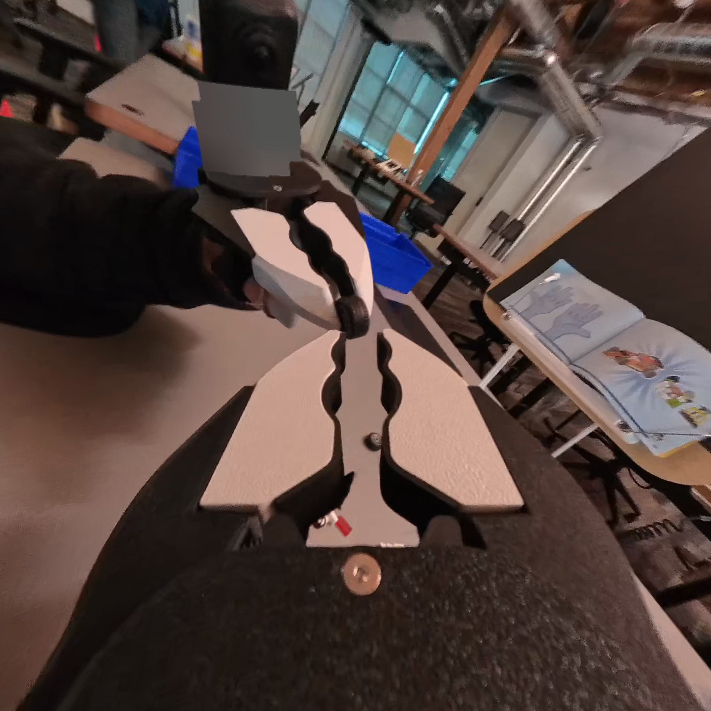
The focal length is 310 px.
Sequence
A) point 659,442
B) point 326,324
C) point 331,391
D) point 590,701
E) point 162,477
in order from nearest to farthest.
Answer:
point 590,701 → point 162,477 → point 331,391 → point 326,324 → point 659,442

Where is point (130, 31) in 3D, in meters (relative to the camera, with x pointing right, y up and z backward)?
(-1.393, 2.011, -1.967)

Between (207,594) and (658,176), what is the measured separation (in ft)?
2.122

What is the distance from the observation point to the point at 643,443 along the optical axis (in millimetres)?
330

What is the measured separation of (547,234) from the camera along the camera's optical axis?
185.60 inches

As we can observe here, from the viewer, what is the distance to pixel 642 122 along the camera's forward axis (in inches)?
153.00

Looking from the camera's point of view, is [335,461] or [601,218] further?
[601,218]

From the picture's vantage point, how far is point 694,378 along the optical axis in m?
0.313

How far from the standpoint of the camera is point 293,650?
0.138 feet

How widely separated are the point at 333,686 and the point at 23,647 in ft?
0.717

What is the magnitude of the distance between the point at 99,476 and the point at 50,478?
0.025 meters

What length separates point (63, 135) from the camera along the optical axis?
2.923ft

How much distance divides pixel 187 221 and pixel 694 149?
0.642m

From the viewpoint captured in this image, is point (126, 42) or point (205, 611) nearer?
point (205, 611)

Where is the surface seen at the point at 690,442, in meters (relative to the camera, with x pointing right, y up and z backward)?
(0.333, -0.086, -0.305)

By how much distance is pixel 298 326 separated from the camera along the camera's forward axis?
18.79 inches

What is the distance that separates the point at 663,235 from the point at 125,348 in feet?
2.089

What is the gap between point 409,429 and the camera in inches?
3.16

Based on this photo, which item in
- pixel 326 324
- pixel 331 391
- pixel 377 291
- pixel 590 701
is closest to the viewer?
pixel 590 701

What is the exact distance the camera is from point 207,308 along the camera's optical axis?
40.8 centimetres

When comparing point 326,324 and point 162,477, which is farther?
point 326,324

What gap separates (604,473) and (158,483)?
2605mm

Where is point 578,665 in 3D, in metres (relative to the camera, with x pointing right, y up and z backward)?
(0.029, -0.040, -0.040)
